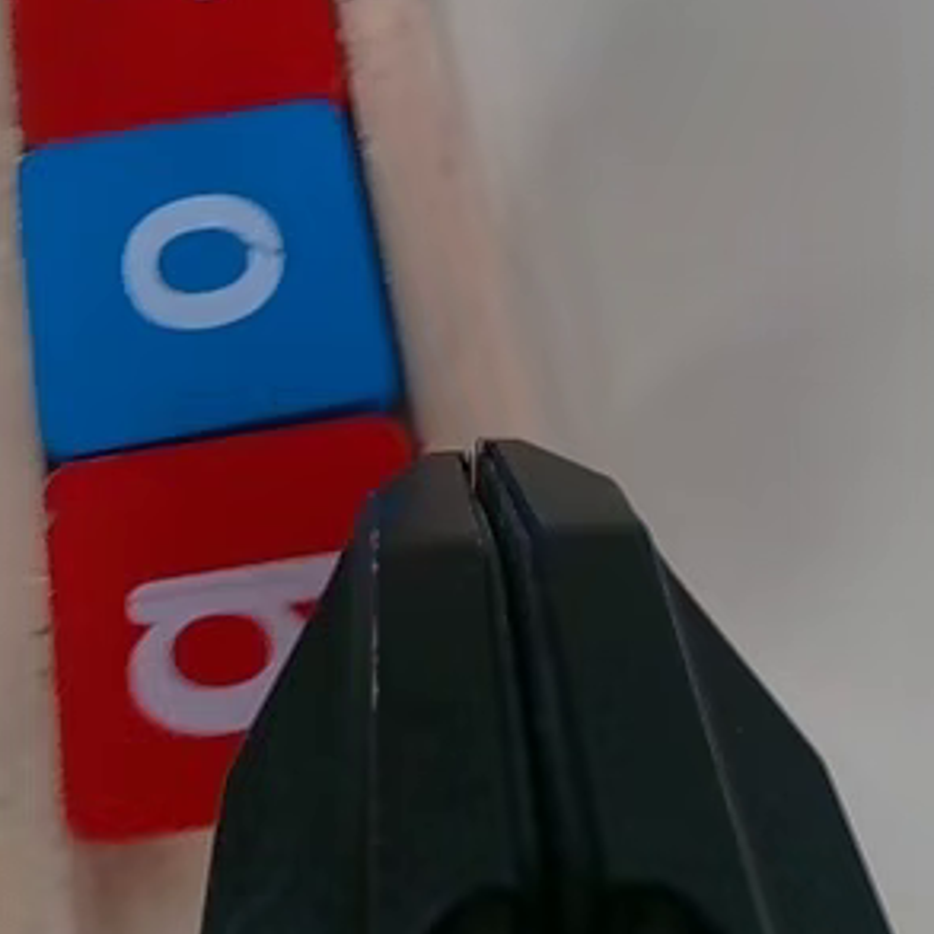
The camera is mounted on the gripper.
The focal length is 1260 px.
Input: Can you estimate how wide the blue block actually is? Reply in plain English.
Output: Around 0.031 m, I'd say.
Input: What is the depth value of the blue block? Reply in plain English.
Output: Close to 0.112 m.
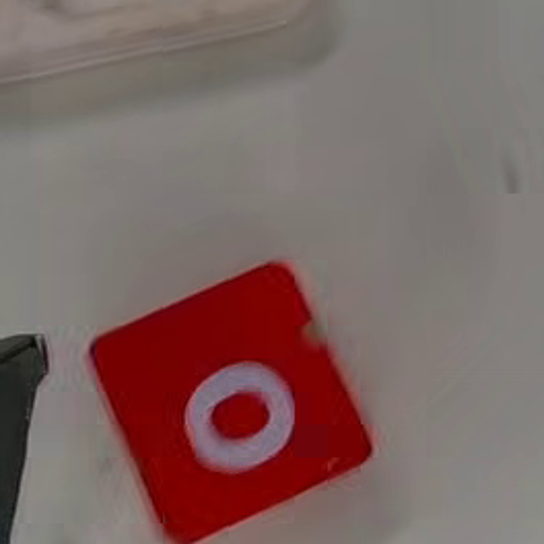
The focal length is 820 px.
Input: Can you estimate how wide the red block actually is? Reply in plain English.
Output: Around 0.032 m, I'd say.
Input: What is the depth value of the red block? Reply in plain English.
Output: Close to 0.121 m.
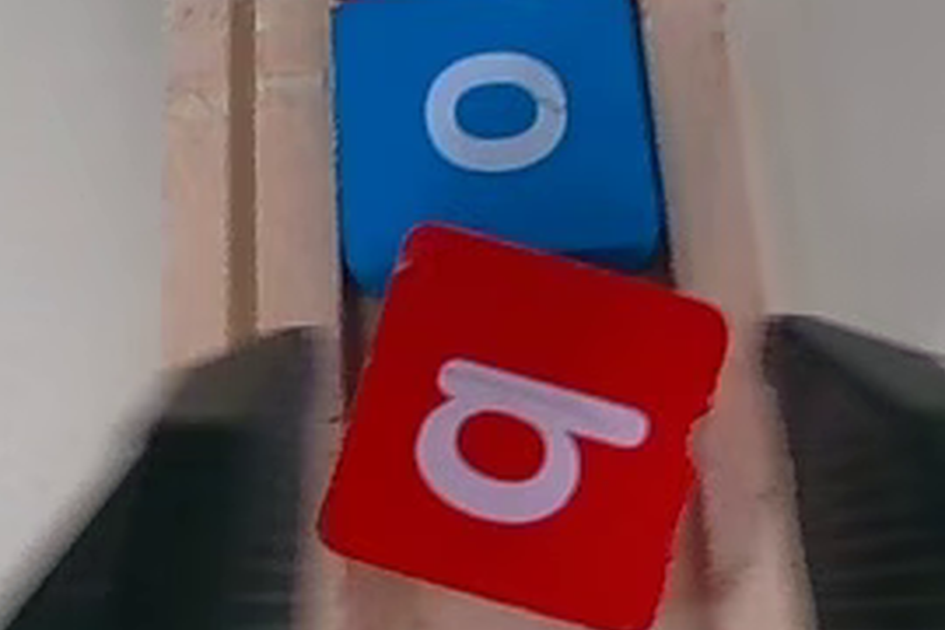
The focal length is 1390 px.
Input: What is the depth value of the red block at x=533, y=393? Reply in plain English.
Output: Close to 0.110 m.
